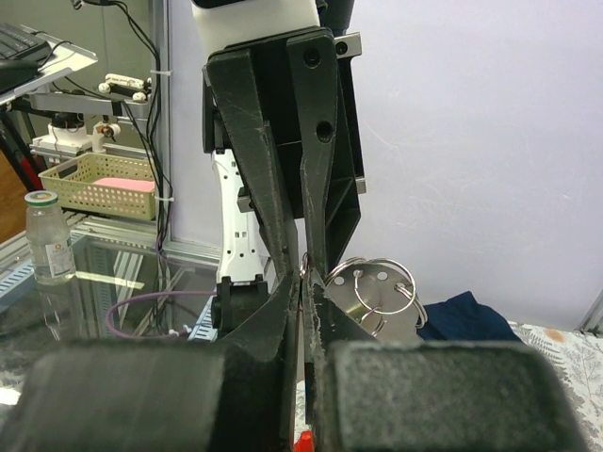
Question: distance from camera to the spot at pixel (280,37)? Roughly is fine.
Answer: ~16 cm

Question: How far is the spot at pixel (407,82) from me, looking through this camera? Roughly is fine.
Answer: ~68 cm

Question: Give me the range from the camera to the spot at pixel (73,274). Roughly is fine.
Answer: ~70 cm

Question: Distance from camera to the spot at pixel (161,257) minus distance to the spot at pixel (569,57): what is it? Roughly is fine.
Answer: ~19 cm

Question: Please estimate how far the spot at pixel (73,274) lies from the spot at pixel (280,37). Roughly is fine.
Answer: ~71 cm

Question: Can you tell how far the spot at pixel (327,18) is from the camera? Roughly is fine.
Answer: ~22 cm

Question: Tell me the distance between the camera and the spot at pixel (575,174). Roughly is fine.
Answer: ~71 cm

